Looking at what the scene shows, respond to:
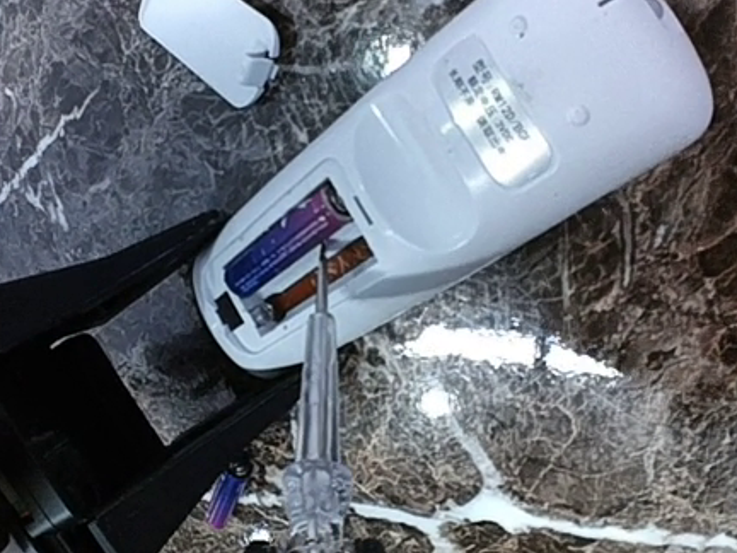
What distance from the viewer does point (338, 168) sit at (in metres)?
0.121

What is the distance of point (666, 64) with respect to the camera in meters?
0.083

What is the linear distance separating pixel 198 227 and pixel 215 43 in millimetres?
53

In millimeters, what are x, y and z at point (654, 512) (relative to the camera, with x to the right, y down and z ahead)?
(71, 57, 124)

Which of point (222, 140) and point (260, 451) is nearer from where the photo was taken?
point (222, 140)

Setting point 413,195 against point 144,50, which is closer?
point 413,195

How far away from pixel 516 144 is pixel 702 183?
40 millimetres

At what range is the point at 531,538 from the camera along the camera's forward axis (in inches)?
5.76

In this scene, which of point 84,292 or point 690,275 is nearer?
point 690,275

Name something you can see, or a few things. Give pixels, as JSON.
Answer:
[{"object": "loose battery", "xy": [222, 502]}]

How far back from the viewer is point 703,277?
0.345 ft

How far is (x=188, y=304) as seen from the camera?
19.9cm

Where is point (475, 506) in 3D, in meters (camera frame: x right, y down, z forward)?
(0.031, 0.064, 0.154)

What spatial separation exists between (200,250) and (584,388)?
10.8cm

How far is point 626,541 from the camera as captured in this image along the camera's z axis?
0.130 m

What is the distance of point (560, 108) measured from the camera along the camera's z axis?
92mm

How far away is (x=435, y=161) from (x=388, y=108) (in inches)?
0.56

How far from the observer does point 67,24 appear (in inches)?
7.71
